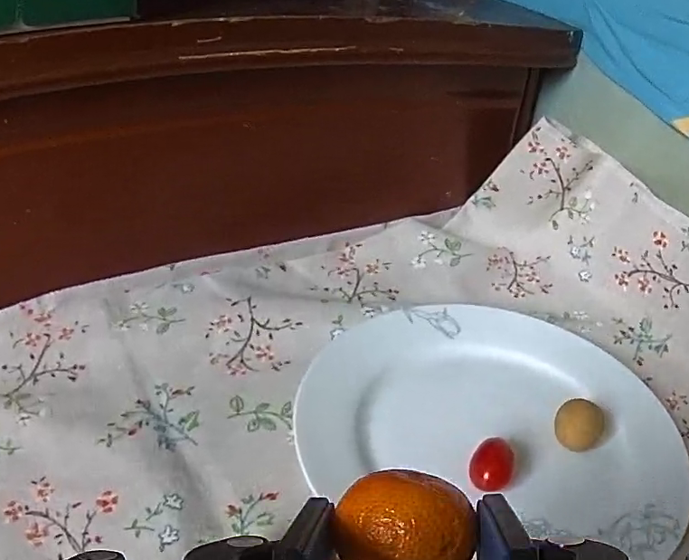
Question: Which is closer: the surface at (x=282, y=390), the surface at (x=273, y=255)? Tell me briefly.
Answer: The surface at (x=282, y=390) is closer to the camera.

Question: Is it the case that the surface at (x=451, y=479) lies farther from the camera than the surface at (x=304, y=155)? Write 1 for yes and 0 for no.
Answer: 0

Question: Would you say the surface at (x=495, y=32) or the surface at (x=65, y=59) is farther from the camera? Tell me briefly.
Answer: That would be the surface at (x=495, y=32).

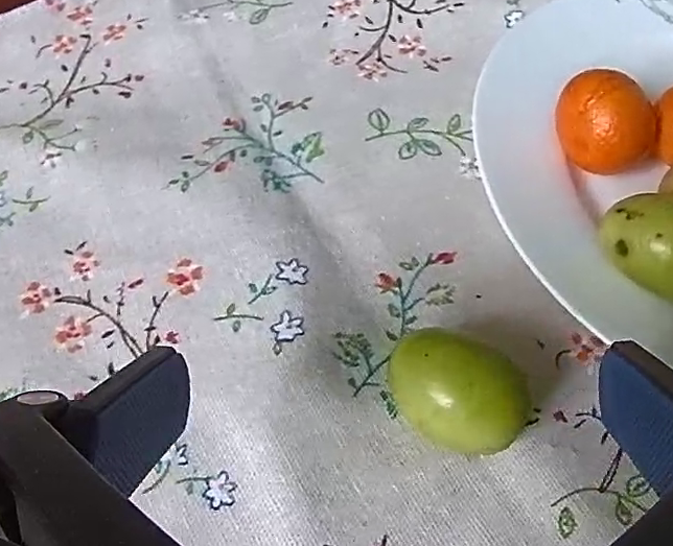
Question: Which is closer: the surface at (x=275, y=219), the surface at (x=274, y=536)? Tell me briefly.
Answer: The surface at (x=274, y=536) is closer to the camera.

Question: Is it the case that the surface at (x=137, y=102) lies farther from the camera than the surface at (x=652, y=112)? Write 1 for yes and 0 for no.
Answer: 1

Question: Would you say the surface at (x=246, y=62) or the surface at (x=247, y=216) is farther from the camera? Tell me briefly.
Answer: That would be the surface at (x=246, y=62).

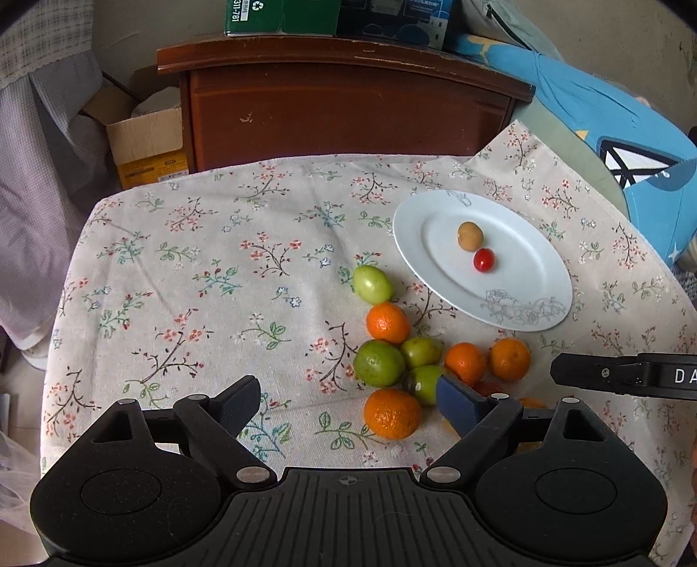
Question: Which is closer: the surface at (x=323, y=166), the surface at (x=113, y=316)? Tell me briefly.
Answer: The surface at (x=113, y=316) is closer to the camera.

Question: Is it the case that the surface at (x=567, y=329) lies farther from the camera than the surface at (x=385, y=129)? Write 1 for yes and 0 for no.
Answer: 0

Question: Would you say the surface at (x=462, y=83) or the surface at (x=305, y=448) is farther from the camera? Tell me briefly.
Answer: That would be the surface at (x=462, y=83).

